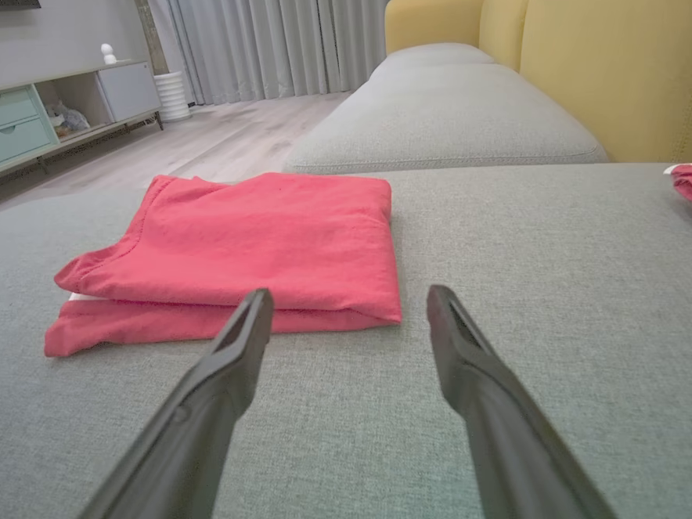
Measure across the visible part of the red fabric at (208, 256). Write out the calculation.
Real span ~ 20.9 cm
Edges: (60, 270), (391, 240)
Apparent span = sqrt((391 - 60)**2 + (270 - 240)**2) = 332 px
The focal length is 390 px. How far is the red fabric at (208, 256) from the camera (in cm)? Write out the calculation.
Distance from the camera = focal length * real span / apparent span = 390 * 20.9 / 332 = 24.6 cm
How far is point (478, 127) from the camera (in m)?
0.641
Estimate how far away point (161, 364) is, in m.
0.219
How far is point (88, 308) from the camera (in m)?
0.239
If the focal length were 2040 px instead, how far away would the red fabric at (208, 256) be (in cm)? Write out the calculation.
Distance from the camera = focal length * real span / apparent span = 2040 * 20.9 / 332 = 128.4 cm
